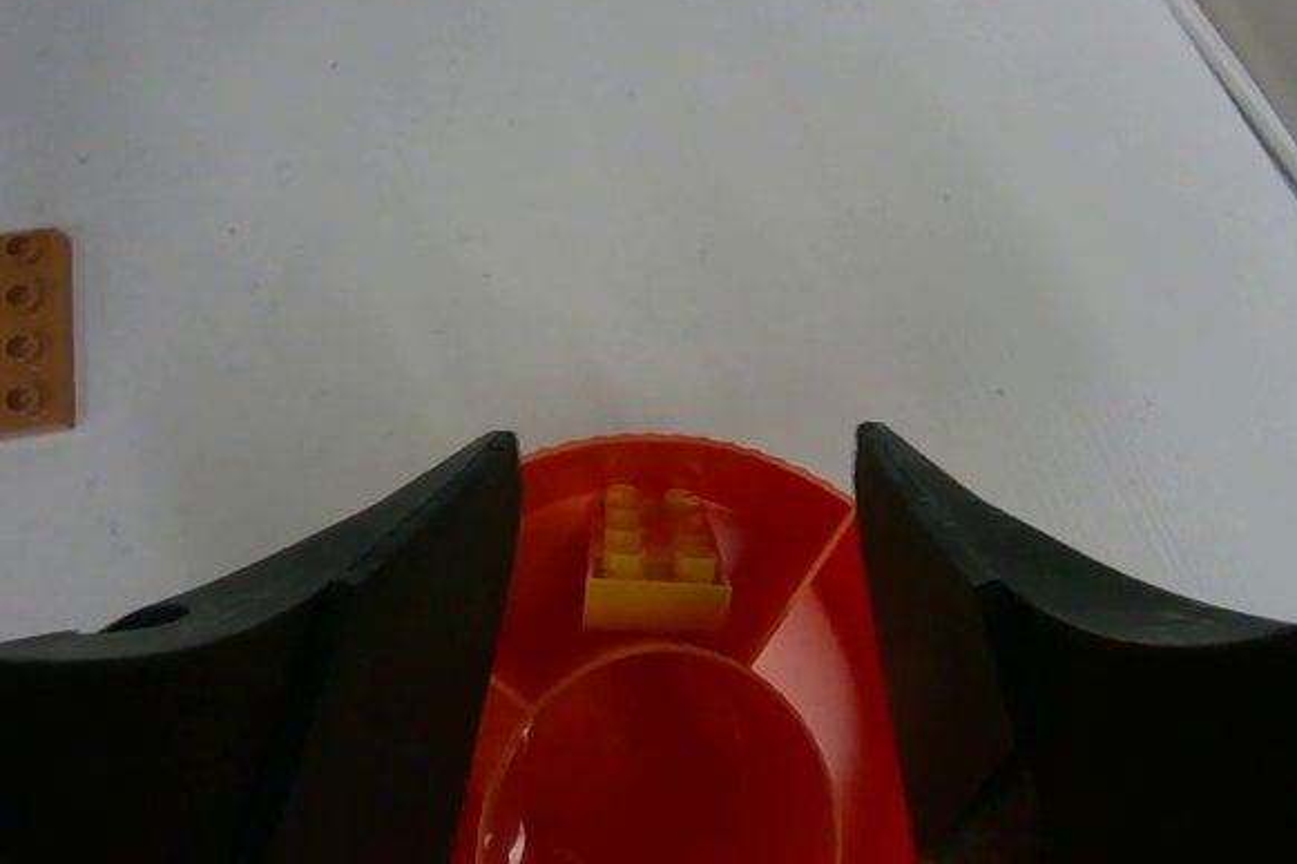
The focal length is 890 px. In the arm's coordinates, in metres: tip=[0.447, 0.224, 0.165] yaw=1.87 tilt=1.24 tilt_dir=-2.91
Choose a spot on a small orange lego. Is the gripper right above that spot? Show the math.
Small orange lego: pixel (657, 579)
Where the gripper would land: (655, 496)
Offset right in the image ≈ -0.003 m
Offset up in the image ≈ -0.019 m
Image right, in the arm's axes = (cos(yaw), sin(yaw)) = (cos(1.87), sin(1.87)) = (-0.295, 0.956)
Image up, in the arm's axes = (-sin(yaw), cos(yaw)) = (-0.956, -0.295)
Move = offset right × image right + offset up × image up = -0.003 × (-0.295, 0.956) + (-0.019) × (-0.956, -0.295) = (0.019, 0.003) m
New position = tip + move = (0.447, 0.224) + (0.019, 0.003) = (0.466, 0.227) m
Distance to move = √(0.019² + 0.003²) = 0.019 m
Lined up (within 0.02 m)? 0.019 < 0.02, so yes
